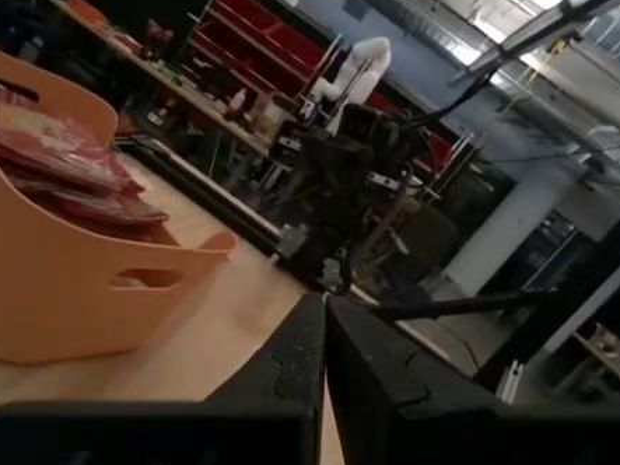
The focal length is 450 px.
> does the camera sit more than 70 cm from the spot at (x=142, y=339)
no
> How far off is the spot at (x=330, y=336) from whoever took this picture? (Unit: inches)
3.3
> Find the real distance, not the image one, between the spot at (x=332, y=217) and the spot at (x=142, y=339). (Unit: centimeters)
42.6
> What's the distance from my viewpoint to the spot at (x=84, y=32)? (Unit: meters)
2.892
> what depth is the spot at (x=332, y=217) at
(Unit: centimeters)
73.4
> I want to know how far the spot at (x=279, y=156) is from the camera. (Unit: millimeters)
609
